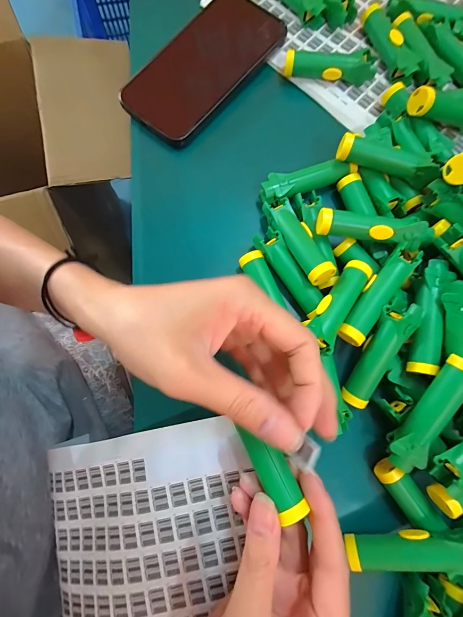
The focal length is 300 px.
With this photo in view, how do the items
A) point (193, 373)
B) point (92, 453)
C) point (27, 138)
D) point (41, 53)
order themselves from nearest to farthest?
point (193, 373), point (92, 453), point (41, 53), point (27, 138)

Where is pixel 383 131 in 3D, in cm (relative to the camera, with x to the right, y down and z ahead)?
(12.9, -15.1, 25.6)

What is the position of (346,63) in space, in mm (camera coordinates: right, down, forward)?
(103, -219, 267)

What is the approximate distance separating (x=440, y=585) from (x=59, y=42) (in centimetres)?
89.0

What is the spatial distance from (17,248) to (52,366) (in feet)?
0.54

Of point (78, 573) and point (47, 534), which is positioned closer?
point (78, 573)

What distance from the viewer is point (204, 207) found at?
1.030 ft

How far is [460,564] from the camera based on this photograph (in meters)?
0.17

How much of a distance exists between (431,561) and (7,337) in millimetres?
437

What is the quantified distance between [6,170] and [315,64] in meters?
1.06

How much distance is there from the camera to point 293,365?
6.23 inches

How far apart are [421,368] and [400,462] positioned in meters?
0.06

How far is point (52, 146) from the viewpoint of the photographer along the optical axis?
53.2cm

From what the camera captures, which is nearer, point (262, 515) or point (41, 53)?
point (262, 515)

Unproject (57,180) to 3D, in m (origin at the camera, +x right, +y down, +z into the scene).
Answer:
(-0.288, -0.212, 0.497)

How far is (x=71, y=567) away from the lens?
8.59 inches

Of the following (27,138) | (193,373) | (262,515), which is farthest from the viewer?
(27,138)

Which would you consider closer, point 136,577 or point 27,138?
point 136,577

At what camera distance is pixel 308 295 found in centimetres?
22.9

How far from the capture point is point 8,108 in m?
0.74

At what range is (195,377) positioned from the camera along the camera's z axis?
0.14 meters

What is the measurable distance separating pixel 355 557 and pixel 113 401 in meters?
0.27

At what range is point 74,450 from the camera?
0.24 m
